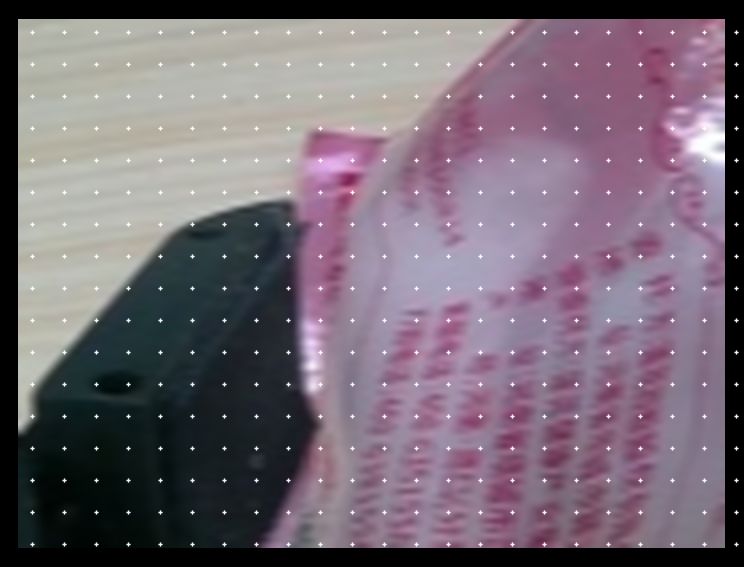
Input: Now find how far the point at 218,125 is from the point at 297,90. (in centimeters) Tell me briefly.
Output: It comes to 2.0 centimeters.
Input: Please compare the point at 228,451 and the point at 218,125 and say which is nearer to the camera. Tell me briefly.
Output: It's the point at 228,451.
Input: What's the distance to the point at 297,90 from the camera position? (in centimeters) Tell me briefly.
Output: The point at 297,90 sits about 25.9 centimeters away.
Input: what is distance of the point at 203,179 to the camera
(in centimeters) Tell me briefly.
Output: Roughly 24.5 centimeters from the viewpoint.
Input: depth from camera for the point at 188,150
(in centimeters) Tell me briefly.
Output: The depth is 25.2 centimeters.
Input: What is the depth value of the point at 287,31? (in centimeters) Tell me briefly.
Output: 27.3 centimeters from the camera.
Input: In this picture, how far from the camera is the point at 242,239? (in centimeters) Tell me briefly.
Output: Its depth is about 9.6 centimeters.
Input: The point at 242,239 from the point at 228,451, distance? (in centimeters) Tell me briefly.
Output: My estimate is 2.1 centimeters.
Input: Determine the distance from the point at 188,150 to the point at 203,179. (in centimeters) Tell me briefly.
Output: I get 1.1 centimeters.
